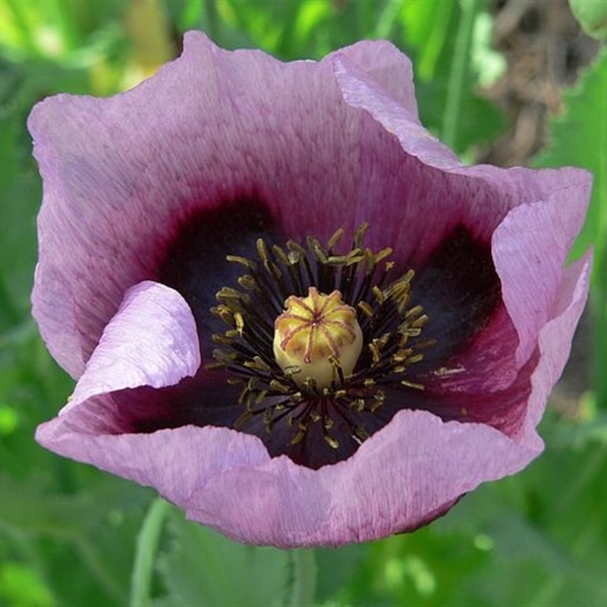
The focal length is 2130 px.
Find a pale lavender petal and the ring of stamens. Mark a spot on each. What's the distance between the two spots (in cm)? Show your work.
Pale lavender petal: pixel (192, 169), depth: about 36.9 cm
Ring of stamens: pixel (287, 380), depth: about 37.4 cm
Offset in the image plane: about 4.0 cm
Depth offset = 37.4 - 36.9 = 0.5 cm
Straight-line distance = sqrt(offset in the image plane^2 + depth offset^2) = sqrt(4.0^2 + 0.5^2) = 4.0 cm
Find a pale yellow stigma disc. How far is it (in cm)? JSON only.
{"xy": [317, 338], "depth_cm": 36.7}
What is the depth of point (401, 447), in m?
0.303
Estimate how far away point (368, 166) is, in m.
0.375
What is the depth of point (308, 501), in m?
0.308
